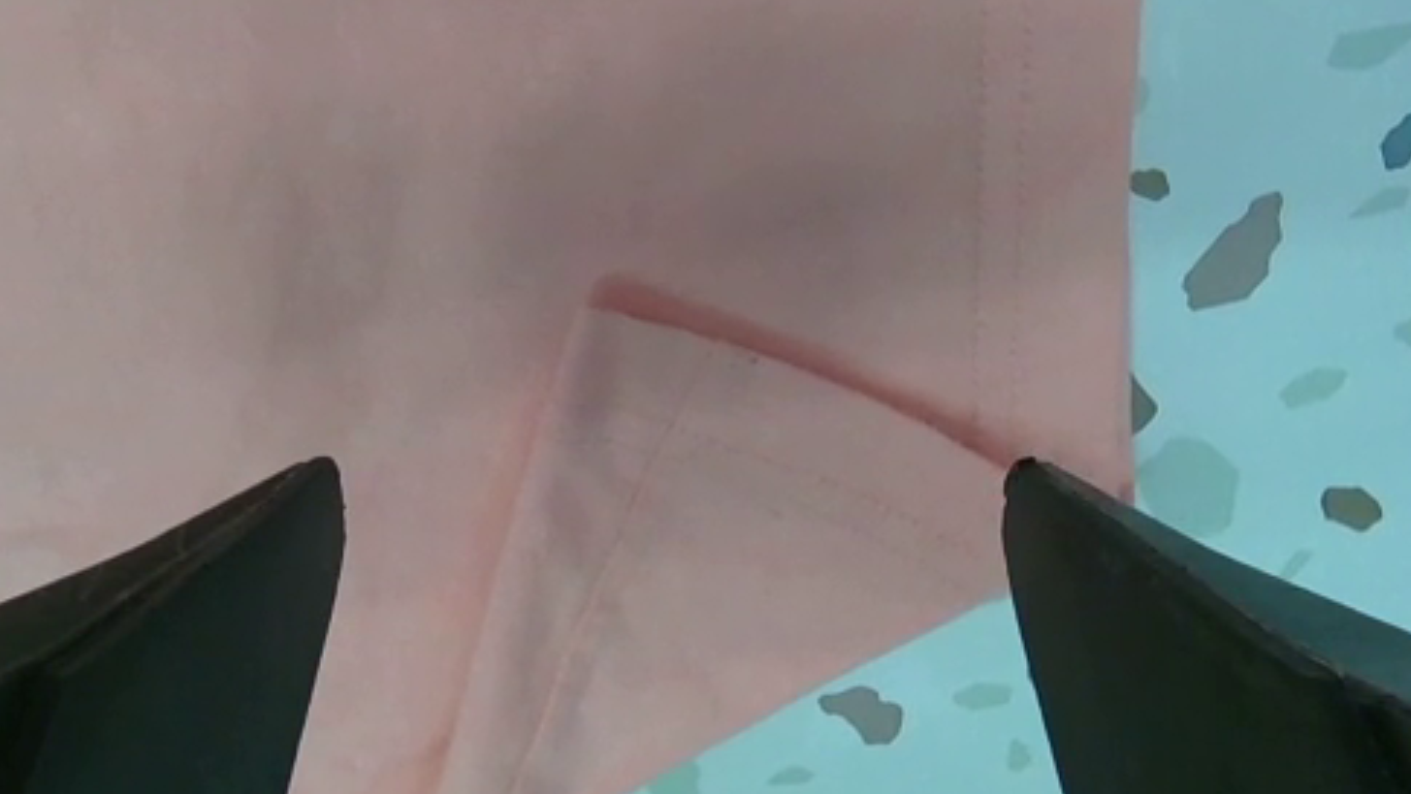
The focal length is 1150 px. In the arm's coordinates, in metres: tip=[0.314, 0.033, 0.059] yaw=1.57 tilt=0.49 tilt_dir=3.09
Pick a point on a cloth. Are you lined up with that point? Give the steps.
Cloth: at (551, 85)
Spot straight below the gripper: (666, 343)
Offset right in the image ≈ -0.018 m
Offset up in the image ≈ 0.044 m
Image right, in the arm's axes = (cos(yaw), sin(yaw)) = (cos(1.57), sin(1.57)) = (0.001, 1.000)
Image up, in the arm's axes = (-sin(yaw), cos(yaw)) = (-1.000, 0.001)
Move = offset right × image right + offset up × image up = -0.018 × (0.001, 1.000) + 0.044 × (-1.000, 0.001) = (-0.044, -0.018) m
Target = tip + move = (0.314, 0.033) + (-0.044, -0.018) = (0.270, 0.015) m
Length of the move = √((-0.044)² + (-0.018)²) = 0.048 m
Lined up (within 0.02 m)? 0.048 ≥ 0.02, so no
